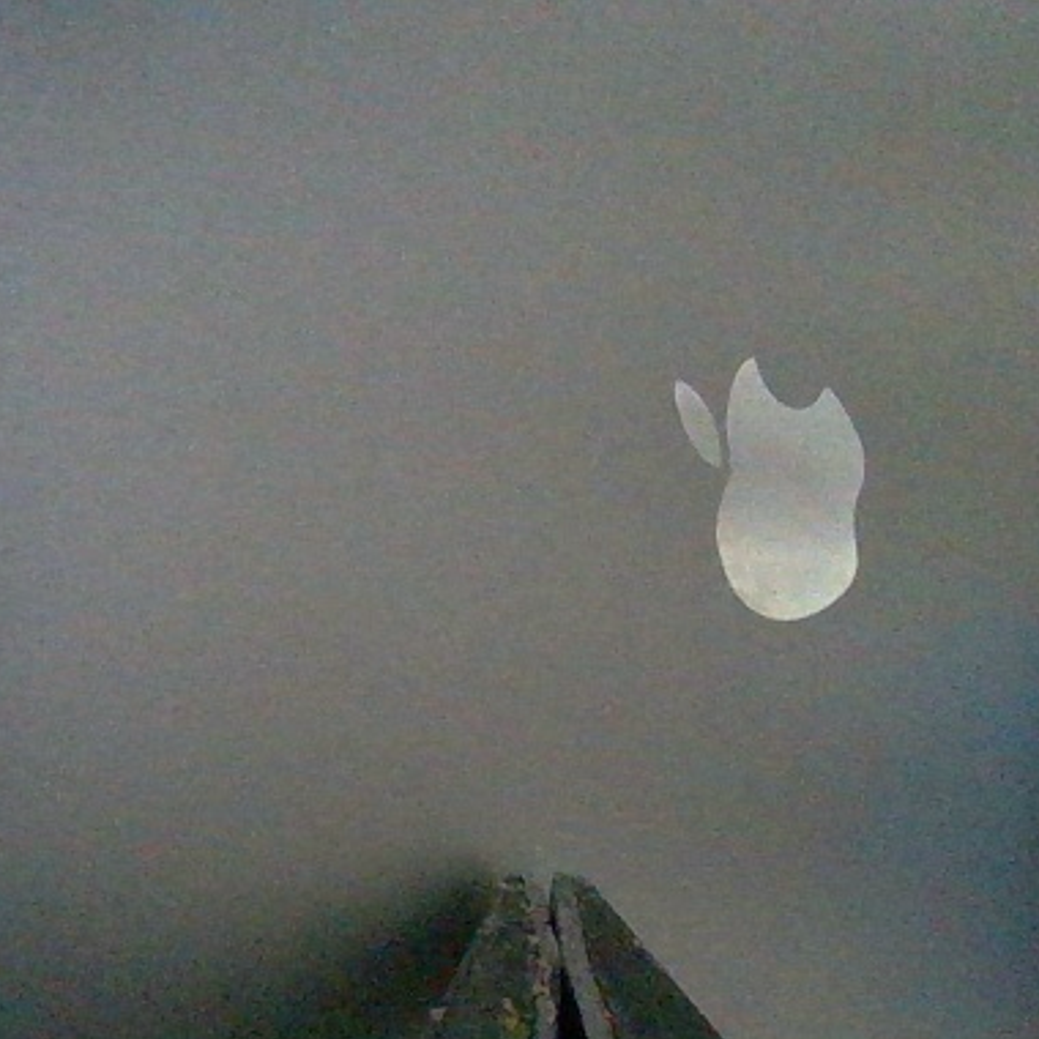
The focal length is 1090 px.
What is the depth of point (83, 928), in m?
0.082
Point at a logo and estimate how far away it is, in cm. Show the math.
Pixel: (788, 490)
Edges: (749, 357), (822, 612)
Span in the image = sqrt((822 - 749)^2 + (612 - 357)^2) = 265 px
Actual span ≈ 3.4 cm
Depth = focal length * actual span / span in the image = 1090 * 3.4 / 265 = 14.0 cm
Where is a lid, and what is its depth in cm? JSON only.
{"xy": [239, 490], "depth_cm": 9.0}
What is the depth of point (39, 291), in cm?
8.1
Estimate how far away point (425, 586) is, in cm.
10.1
